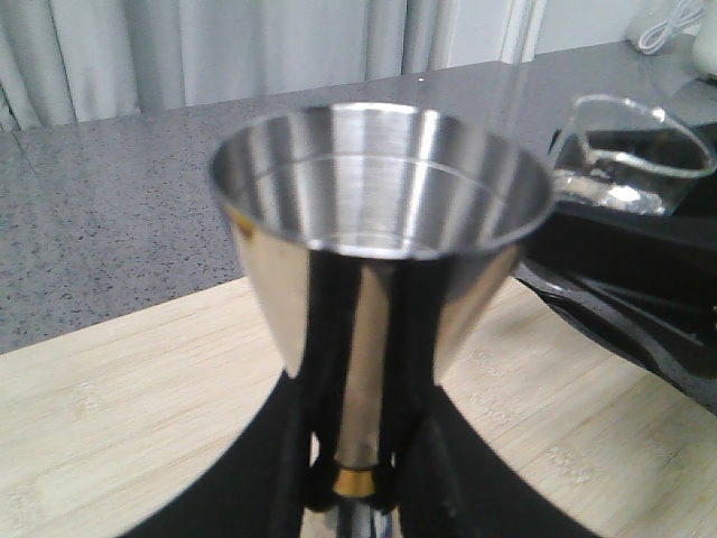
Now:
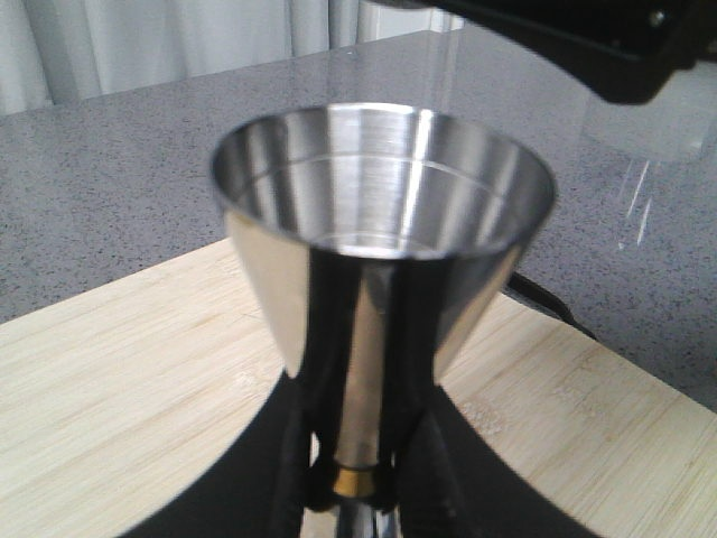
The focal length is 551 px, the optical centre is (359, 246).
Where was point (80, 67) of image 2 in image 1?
[168, 79]
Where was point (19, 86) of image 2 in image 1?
[112, 94]
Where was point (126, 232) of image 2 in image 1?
[210, 242]
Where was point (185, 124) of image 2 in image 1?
hidden
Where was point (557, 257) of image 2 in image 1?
hidden
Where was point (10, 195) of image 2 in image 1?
[103, 197]
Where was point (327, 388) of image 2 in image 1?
on the gripper
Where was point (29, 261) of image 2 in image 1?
[121, 263]
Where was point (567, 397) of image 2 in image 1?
[658, 451]
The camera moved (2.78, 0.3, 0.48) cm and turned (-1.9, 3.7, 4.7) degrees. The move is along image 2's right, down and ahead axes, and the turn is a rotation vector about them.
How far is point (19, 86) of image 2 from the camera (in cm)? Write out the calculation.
Same point in image 1: (112, 94)
Lens distortion: small
Without the rotation = (112, 94) rotated by (1.9, -3.7, -4.7) degrees = (52, 92)
Parallax in x = 52 - 19 = 33 px
Pixels from centre = 52 - 359 = -307 px
Depth = (focal length × move right - pixels from centre × move ahead) / parallax = (551 × 2.78 - (-307) × 0.48) / 33 = (1531.78 - (-147.36)) / 33 = 1679.14 / 33 = 50.9 cm
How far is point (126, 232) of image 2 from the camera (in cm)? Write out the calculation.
Same point in image 1: (210, 242)
Lens distortion: small
Without the rotation = (210, 242) rotated by (1.9, -3.7, -4.7) degrees = (170, 237)
Parallax in x = 170 - 126 = 44 px
Pixels from centre = 170 - 359 = -189 px
Depth = (focal length × move right - pixels from centre × move ahead) / parallax = (551 × 2.78 - (-189) × 0.48) / 44 = (1531.78 - (-90.72)) / 44 = 1622.5 / 44 = 36.9 cm
